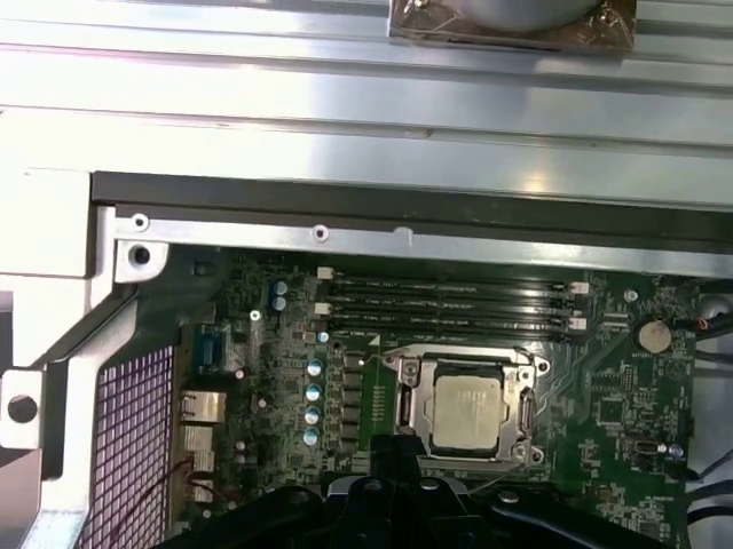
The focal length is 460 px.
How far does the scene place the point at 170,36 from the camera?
0.964 ft

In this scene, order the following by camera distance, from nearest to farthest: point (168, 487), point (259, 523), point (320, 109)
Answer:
1. point (259, 523)
2. point (168, 487)
3. point (320, 109)

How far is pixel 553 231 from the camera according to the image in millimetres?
128

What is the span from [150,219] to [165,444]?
0.520ft

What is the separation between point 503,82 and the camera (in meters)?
0.302

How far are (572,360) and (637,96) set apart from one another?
184 mm

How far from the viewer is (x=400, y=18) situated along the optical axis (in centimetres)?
29.2

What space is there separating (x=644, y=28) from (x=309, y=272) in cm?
27.9

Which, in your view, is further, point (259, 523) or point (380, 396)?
point (380, 396)

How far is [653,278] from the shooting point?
28.2 cm

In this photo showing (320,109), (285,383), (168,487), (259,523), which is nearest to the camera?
(259,523)

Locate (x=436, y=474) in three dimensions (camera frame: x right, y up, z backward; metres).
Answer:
(0.045, -0.120, -0.281)

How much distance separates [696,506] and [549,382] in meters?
0.132

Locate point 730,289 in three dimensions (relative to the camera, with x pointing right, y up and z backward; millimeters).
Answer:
(243, -6, -298)

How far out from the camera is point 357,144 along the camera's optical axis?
0.987 feet

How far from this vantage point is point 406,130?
30.2 centimetres

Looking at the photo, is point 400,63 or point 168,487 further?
point 400,63

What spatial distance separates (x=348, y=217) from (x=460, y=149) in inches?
7.93

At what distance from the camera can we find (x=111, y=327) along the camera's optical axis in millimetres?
140

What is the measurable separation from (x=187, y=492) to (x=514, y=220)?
24.3cm

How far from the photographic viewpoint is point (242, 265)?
10.95 inches

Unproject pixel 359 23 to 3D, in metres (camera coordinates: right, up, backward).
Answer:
(-0.004, 0.172, -0.300)

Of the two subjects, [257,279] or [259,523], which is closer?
[259,523]
